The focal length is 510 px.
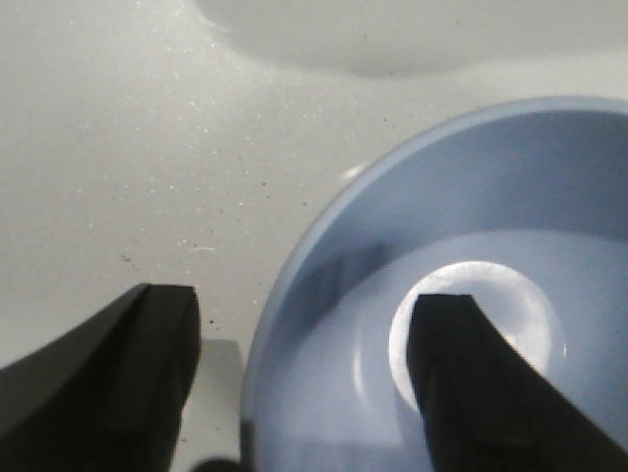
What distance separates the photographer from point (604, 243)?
0.490 ft

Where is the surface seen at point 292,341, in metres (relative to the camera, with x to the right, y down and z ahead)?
(-0.005, 0.026, 0.128)

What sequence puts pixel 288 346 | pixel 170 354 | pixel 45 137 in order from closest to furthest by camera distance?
pixel 170 354, pixel 288 346, pixel 45 137

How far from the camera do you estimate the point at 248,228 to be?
0.160 meters

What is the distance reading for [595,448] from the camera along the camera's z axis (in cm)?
7.2

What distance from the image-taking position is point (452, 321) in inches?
4.01

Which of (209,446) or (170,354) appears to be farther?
(209,446)

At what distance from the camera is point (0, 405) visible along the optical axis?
0.229 feet

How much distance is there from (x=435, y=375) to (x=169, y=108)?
11.3 cm

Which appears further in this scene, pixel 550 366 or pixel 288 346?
pixel 550 366

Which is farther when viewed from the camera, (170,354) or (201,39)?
(201,39)

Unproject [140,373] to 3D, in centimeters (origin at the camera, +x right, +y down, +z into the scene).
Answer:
(-2.9, 2.2, 8.5)

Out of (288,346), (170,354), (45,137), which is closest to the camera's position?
(170,354)

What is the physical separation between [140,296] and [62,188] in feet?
0.241

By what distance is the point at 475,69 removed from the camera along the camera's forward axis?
0.161 meters

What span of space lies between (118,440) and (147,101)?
11.2 centimetres

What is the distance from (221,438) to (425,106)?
0.123 m

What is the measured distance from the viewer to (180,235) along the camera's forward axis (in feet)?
0.524

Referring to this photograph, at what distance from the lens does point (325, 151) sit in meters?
0.160

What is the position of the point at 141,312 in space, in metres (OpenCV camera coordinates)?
(-0.034, 0.015, 0.101)

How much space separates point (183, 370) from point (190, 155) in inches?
3.08

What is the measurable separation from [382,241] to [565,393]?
0.077 m

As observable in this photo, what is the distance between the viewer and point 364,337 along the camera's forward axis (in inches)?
6.23
